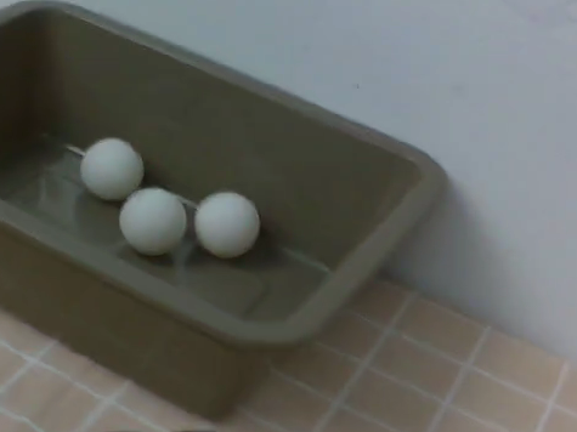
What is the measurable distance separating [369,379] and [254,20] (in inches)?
8.77

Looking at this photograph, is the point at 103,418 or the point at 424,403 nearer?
the point at 103,418

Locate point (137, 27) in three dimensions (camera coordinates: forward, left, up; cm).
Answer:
(70.8, 9.7, 12.3)

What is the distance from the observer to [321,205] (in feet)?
2.220

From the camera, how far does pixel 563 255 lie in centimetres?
64.6

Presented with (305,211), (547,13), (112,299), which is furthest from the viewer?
(305,211)

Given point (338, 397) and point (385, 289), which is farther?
point (385, 289)

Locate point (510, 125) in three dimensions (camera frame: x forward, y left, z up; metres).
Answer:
(0.624, -0.119, 0.049)

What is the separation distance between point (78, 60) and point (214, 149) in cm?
10.9

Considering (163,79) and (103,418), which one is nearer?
(103,418)

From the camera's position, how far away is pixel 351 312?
664 mm

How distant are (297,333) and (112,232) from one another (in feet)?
0.697

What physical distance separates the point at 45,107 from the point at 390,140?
23.5 centimetres

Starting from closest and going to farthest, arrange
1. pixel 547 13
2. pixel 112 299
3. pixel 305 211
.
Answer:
pixel 112 299 → pixel 547 13 → pixel 305 211

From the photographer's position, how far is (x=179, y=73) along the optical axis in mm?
681

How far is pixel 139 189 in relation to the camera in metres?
0.721

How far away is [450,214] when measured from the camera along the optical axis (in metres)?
0.667

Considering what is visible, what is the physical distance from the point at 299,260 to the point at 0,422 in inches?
9.09

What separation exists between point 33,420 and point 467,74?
298 millimetres

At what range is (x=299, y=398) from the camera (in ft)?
1.945

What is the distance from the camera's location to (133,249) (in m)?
0.661

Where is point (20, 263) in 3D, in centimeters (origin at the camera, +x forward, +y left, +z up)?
(54.8, 13.6, -2.4)

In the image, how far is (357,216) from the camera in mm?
670
